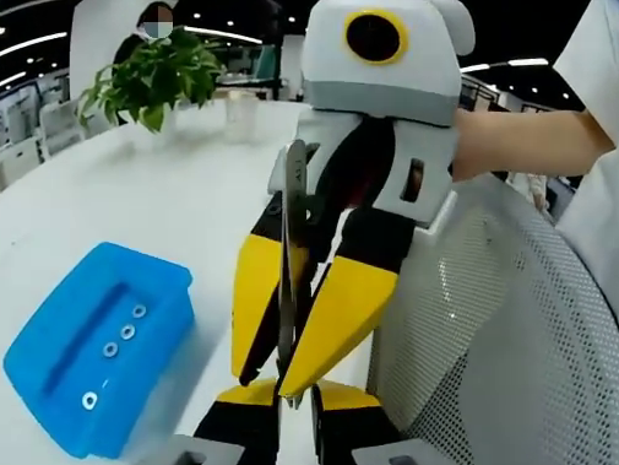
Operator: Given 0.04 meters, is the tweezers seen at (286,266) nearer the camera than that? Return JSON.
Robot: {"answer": false}
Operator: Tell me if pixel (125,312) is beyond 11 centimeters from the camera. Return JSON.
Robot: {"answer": true}
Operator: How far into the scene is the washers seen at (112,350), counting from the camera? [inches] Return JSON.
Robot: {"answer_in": 6.2}
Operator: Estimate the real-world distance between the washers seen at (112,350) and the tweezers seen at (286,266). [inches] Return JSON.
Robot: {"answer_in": 8.0}
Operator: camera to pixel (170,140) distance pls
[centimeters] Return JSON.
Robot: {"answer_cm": 66.0}
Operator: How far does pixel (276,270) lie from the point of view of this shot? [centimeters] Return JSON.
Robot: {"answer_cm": 8.1}
